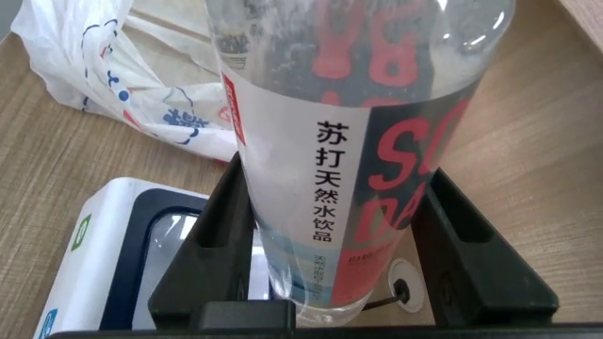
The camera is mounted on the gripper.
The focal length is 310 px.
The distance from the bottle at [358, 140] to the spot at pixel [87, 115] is 232 mm.
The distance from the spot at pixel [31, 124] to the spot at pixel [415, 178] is 237 mm.
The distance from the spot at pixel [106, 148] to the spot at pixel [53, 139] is 30 mm.
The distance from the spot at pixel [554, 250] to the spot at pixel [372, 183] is 341 mm.
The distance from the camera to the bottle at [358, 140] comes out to 58 mm.
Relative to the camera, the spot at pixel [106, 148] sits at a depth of 218 mm.
